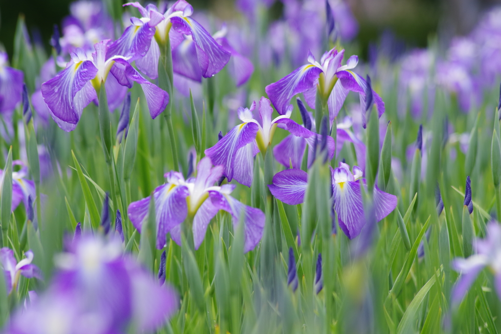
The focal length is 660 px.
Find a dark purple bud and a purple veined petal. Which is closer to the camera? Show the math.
Dark purple bud: at (124, 119), depth ≈ 76.8 cm
Purple veined petal: at (69, 92), depth ≈ 69.6 cm
Compare the depths: 69.6 < 76.8
Closer: purple veined petal
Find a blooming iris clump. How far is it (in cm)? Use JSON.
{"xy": [195, 206], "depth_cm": 62.4}
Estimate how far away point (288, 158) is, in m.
0.768
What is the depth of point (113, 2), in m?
0.989
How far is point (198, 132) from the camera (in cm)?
75.0
